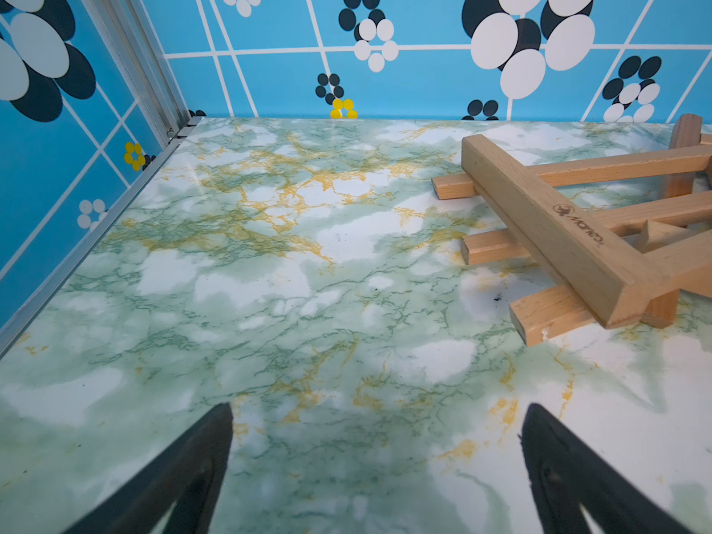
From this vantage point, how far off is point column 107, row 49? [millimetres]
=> 343
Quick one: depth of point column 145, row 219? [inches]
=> 10.8
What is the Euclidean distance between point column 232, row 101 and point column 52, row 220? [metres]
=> 0.244
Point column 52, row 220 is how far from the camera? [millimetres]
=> 299
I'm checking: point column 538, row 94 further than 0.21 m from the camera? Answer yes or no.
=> Yes.
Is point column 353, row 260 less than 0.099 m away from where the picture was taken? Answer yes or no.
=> No.
